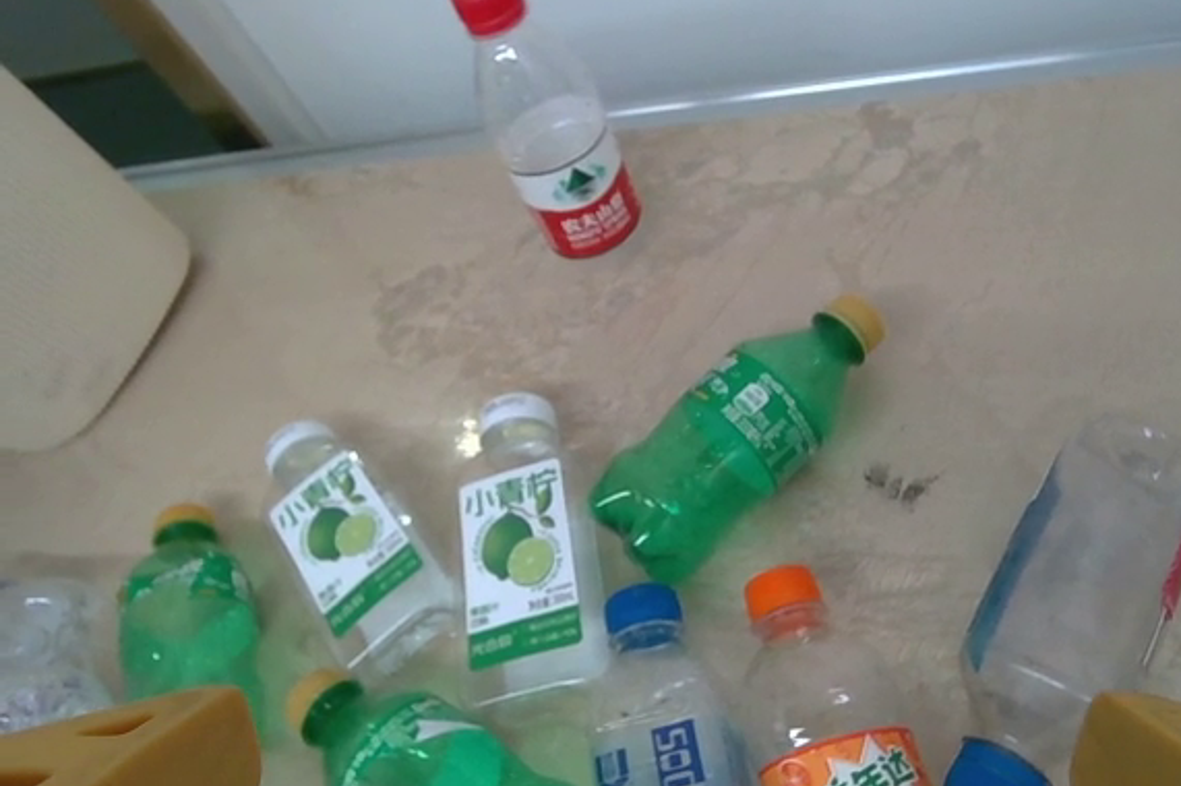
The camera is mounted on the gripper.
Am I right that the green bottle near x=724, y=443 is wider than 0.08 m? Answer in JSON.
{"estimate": false}
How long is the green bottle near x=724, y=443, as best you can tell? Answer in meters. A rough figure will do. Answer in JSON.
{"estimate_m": 0.16}
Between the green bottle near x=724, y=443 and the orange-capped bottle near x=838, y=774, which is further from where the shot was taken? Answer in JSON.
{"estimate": "green bottle"}
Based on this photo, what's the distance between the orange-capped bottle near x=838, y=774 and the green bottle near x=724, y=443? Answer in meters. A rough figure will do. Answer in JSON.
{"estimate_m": 0.14}
